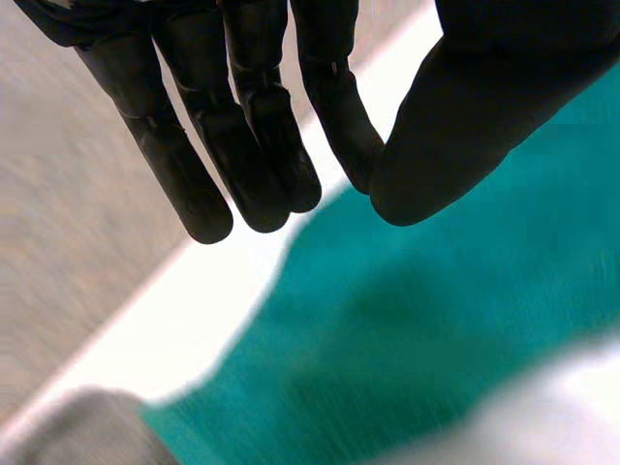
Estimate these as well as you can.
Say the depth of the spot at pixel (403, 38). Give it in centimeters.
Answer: 68.9
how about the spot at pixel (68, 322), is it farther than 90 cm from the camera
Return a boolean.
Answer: False
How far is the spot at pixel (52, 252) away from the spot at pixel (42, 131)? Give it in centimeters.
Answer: 15.7
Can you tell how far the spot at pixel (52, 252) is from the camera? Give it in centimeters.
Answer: 50.2
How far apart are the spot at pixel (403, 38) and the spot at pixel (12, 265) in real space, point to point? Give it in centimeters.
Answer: 71.0
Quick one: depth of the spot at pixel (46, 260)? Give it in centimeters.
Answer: 49.9
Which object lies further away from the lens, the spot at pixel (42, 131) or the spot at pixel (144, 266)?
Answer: spot at pixel (144, 266)
